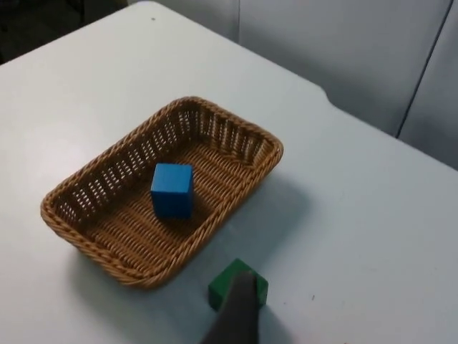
How much jaw opening does the whole blue cube require? I need it in metres. Answer in JSON.
Answer: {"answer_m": 0.053}
Could you estimate how far the basket is from the camera? I need it in metres. Answer in JSON.
Answer: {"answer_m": 0.601}
How much distance separates the camera from the whole blue cube? I need it in metres. Answer in JSON.
Answer: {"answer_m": 0.562}
Please compute the straight-line distance between the basket near <99, 209> and the whole blue cube near <172, 188>. I need it in metres. Answer in JSON.
Answer: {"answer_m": 0.117}
